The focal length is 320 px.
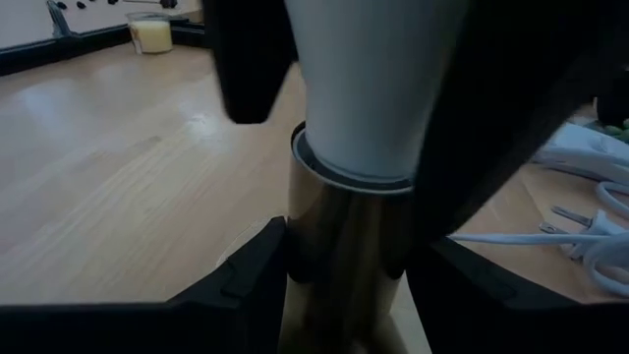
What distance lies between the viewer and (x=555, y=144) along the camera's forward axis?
0.693 feet

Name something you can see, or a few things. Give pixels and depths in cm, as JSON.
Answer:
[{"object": "socket cylinder", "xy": [343, 236], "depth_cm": 7.8}]

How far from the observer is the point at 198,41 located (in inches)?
17.65

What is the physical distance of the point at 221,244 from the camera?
0.153m

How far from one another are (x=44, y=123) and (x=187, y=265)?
0.195 m

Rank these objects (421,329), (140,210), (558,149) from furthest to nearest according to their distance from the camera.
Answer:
1. (558,149)
2. (140,210)
3. (421,329)

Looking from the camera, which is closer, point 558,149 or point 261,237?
point 261,237

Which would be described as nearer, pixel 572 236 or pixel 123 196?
pixel 572 236

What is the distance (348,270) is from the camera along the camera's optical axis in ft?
0.280

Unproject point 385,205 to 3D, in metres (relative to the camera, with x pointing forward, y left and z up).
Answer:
(0.073, -0.016, -0.006)

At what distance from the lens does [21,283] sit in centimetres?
12.8

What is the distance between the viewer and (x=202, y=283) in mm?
65

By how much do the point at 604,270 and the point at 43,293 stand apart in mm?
245

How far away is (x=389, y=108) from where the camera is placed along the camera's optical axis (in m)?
0.062

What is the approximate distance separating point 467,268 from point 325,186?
0.037 metres

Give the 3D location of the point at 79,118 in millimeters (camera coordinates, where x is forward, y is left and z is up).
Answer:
(249, 188, 49)

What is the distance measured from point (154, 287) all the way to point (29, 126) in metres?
0.195

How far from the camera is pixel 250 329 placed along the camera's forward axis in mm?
60
